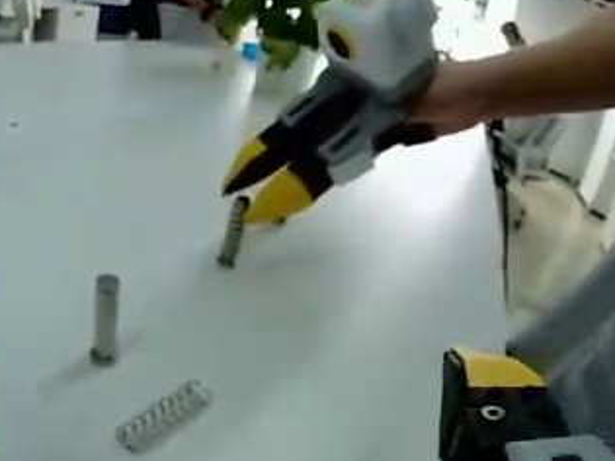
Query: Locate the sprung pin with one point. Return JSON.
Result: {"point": [233, 231]}
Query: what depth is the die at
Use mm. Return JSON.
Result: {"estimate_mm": null}
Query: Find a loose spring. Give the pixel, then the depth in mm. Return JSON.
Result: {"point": [163, 415], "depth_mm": 187}
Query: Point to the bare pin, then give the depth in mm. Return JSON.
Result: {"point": [106, 321], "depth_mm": 188}
